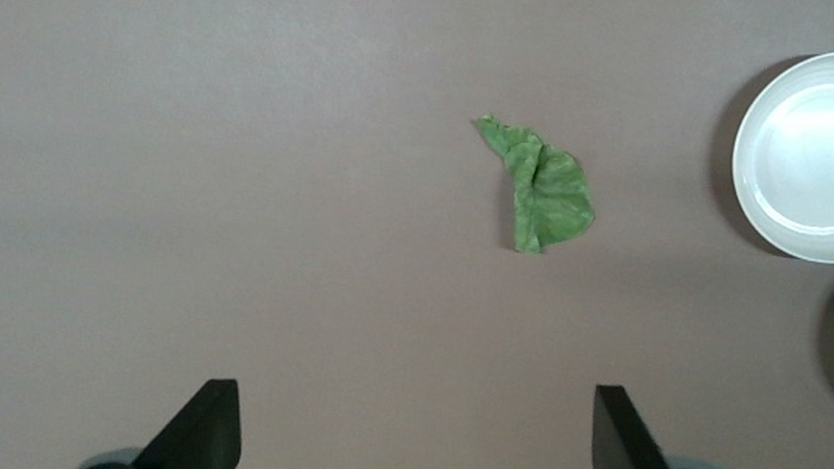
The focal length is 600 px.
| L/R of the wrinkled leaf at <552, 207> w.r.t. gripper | right |
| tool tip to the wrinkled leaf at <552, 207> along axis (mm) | 428 |
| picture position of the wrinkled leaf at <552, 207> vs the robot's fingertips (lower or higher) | higher |
